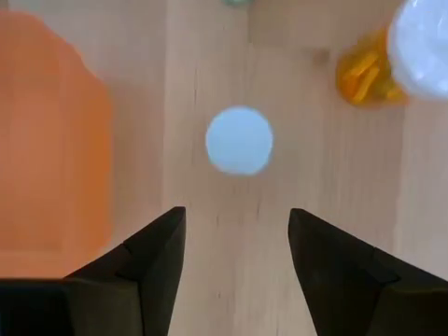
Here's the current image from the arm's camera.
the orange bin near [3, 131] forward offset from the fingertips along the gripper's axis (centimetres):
8.1
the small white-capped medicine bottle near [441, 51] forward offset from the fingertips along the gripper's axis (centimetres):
2.0
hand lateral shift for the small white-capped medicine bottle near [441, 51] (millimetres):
right by 74
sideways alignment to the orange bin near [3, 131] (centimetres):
left by 13.6
